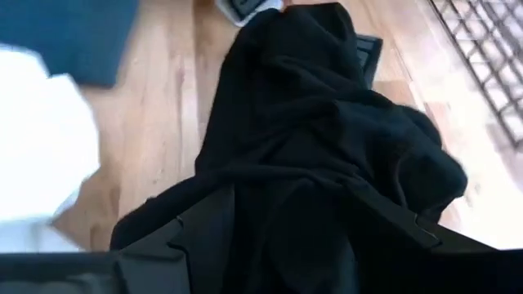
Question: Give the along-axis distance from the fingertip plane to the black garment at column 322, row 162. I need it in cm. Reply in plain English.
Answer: Projected onto the approach axis, the distance from the fingertips to the black garment at column 322, row 162 comes to 0.7 cm.

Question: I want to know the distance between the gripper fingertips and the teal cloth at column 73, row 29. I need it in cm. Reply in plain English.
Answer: Straight-line range from the fingertips to the teal cloth: 17.7 cm.

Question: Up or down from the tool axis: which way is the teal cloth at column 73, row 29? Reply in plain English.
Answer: In the gripper's own frame, the vertical direction toward the teal cloth at column 73, row 29 is up.

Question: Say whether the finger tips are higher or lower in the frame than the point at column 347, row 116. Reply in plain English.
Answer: The finger tips are lower in the frame.

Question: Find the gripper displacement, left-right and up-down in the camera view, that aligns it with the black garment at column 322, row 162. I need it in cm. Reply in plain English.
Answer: Relative to where the gripper currently aims, the black garment at column 322, row 162 lies 1.3 cm right and 1.1 cm up.

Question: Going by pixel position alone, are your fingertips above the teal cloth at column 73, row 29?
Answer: No.

